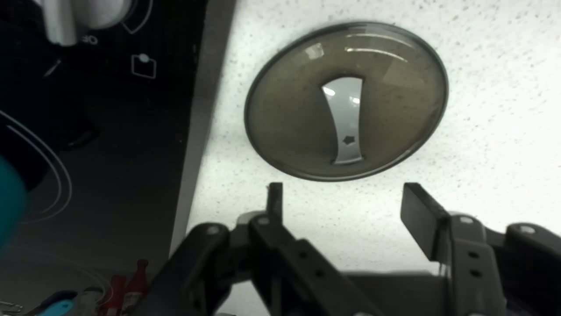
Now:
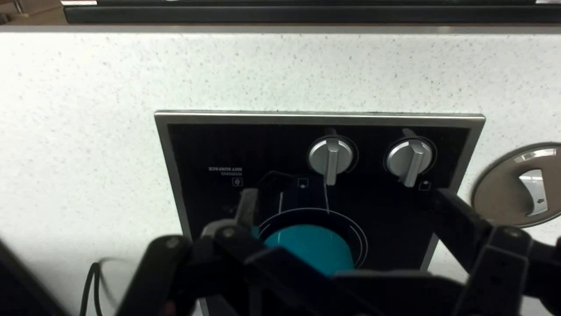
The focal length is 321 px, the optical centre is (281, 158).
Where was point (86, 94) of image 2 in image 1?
out of view
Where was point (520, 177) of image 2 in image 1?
[323, 88]
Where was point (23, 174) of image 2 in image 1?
out of view
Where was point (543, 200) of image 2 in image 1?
[354, 139]
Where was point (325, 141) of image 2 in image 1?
out of view
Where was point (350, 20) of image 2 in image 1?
out of view
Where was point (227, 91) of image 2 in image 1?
out of view
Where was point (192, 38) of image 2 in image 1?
out of view
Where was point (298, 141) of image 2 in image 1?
out of view
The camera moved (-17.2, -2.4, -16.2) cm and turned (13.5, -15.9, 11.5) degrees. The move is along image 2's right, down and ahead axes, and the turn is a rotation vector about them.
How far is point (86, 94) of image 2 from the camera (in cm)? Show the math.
In image 1: out of view, so can't triangulate
Estimated depth ≈ 30.0 cm
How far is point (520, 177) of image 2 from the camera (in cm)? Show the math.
In image 1: (323, 88)
Lens distortion: small
Without the rotation = (323, 88) rotated by (-13.5, 15.9, -11.5) degrees = (409, 146)
Disparity in x = 409 - 520 = -111 px
Pixels from centre = 409 - 281 = 128 px
Depth = (focal length · move right - pixels from centre · move ahead) / disparity = (321 · (-17.2) - 128 · (-16.2)) / (-111) = (-5521.2 - (-2073.6)) / (-111) = -3447.6 / (-111) = 31.1 cm
